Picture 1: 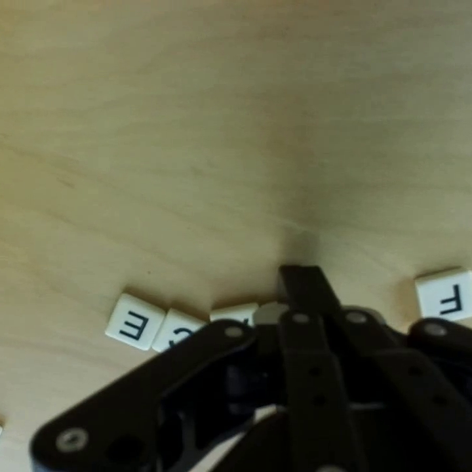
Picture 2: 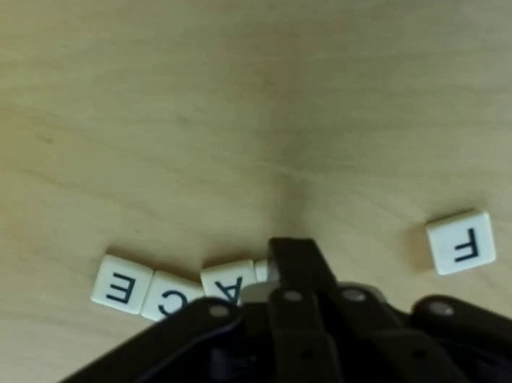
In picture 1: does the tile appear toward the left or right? Left.
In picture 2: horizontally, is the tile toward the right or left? Right.
